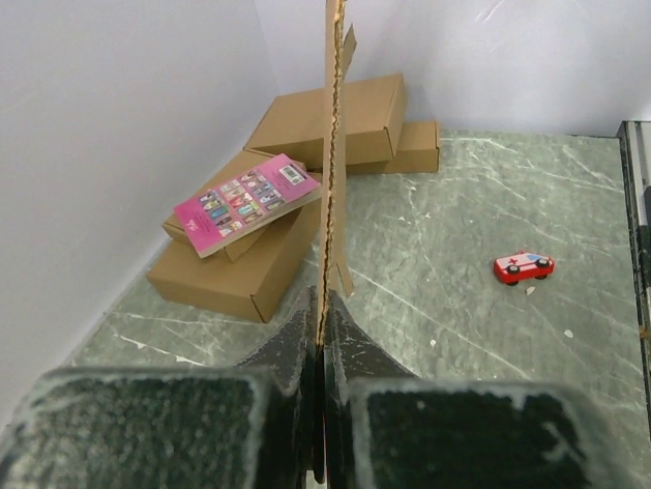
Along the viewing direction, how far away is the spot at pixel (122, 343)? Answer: 58.6 cm.
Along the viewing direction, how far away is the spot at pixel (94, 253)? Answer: 61.1 cm.
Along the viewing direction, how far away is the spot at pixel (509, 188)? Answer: 66.8 cm.
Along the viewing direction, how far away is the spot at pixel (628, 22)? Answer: 63.1 cm.
